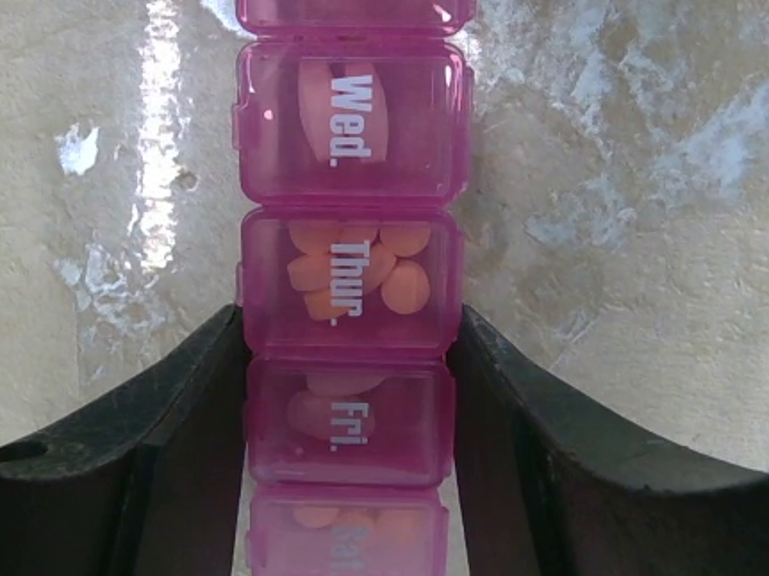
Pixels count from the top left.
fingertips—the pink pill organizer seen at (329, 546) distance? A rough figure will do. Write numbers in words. Two inches
